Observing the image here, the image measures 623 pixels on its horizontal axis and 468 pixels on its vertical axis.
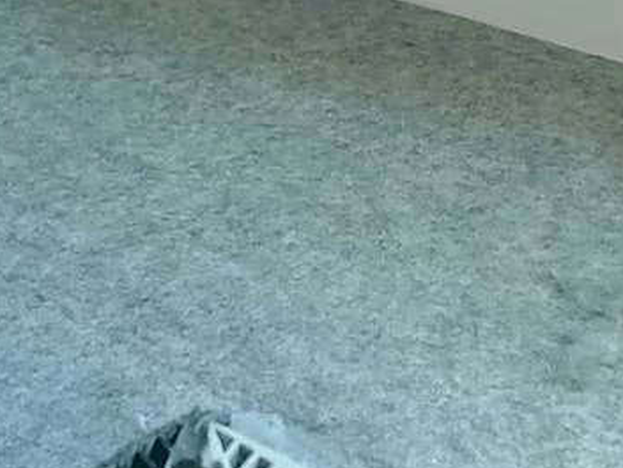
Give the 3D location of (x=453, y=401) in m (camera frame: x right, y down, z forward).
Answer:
(0.050, 0.059, 0.280)

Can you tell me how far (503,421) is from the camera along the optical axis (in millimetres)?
275

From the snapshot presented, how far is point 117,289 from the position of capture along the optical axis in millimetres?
315

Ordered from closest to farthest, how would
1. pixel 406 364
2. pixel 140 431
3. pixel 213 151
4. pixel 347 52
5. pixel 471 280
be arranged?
pixel 140 431, pixel 406 364, pixel 471 280, pixel 213 151, pixel 347 52

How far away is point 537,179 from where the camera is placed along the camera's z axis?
14.84 inches

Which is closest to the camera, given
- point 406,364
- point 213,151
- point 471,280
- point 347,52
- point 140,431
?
point 140,431

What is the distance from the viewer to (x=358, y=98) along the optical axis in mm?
424

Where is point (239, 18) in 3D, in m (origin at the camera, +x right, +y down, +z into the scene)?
(-0.043, -0.126, 0.483)

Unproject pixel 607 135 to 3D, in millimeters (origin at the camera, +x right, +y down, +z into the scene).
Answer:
(142, -46, 405)

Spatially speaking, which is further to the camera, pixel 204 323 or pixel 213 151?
pixel 213 151

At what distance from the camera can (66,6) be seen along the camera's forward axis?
1.610ft

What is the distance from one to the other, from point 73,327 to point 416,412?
0.133 meters

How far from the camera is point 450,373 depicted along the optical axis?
290 mm

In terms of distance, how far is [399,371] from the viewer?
289mm

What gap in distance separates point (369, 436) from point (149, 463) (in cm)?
15.9

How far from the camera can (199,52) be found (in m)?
0.453

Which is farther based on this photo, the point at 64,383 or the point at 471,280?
the point at 471,280

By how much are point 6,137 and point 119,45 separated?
9.9 centimetres

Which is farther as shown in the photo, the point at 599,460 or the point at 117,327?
the point at 117,327

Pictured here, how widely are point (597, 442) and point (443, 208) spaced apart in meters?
0.126

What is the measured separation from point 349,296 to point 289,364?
4.2 centimetres

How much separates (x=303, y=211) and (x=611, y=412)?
14.8 centimetres

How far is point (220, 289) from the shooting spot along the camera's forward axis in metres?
0.317
